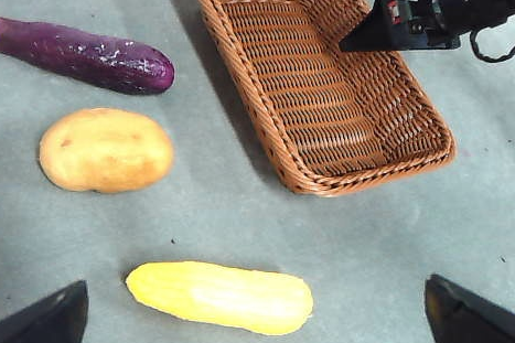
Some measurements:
If a printed copy of the photo were rotated by 180 degrees once, where would the eggplant be, right or left? Answer: right
Is the potato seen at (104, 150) lost if only the right half of the frame is kept? Answer: yes
Gripper's leading side when heading for the eggplant, camera view: right or left? Answer: left
